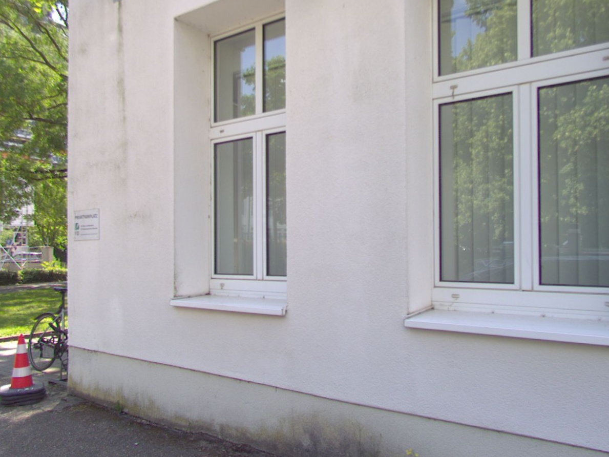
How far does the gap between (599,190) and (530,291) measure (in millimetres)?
864

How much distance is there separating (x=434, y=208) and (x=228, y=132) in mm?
1945

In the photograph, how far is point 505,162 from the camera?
11.6 feet

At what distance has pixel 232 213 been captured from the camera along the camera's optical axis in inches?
190

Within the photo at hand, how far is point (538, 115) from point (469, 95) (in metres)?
0.58

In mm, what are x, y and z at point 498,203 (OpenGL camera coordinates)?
(1311, 167, -3488)

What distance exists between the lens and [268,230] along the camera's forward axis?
4666mm

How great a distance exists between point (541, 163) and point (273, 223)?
197cm

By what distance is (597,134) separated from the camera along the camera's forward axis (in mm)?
3248

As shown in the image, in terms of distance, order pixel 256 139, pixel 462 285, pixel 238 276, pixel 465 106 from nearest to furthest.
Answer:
pixel 462 285, pixel 465 106, pixel 256 139, pixel 238 276

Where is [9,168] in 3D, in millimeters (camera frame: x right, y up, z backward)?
(-11239, 2205, -19318)

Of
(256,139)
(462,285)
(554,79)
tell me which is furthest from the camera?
(256,139)

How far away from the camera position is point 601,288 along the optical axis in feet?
10.5

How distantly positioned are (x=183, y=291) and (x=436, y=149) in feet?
7.38

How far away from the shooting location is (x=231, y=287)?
14.0ft

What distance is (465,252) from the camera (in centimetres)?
349

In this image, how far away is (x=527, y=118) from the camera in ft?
11.4

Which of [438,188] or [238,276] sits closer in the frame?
[438,188]

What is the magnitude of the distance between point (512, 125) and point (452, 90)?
0.60 meters

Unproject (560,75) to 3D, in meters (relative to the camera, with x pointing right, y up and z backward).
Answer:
(1.43, 0.83, -2.90)

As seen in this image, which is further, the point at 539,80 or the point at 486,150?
the point at 486,150

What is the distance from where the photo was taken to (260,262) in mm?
4804

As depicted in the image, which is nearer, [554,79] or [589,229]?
[554,79]
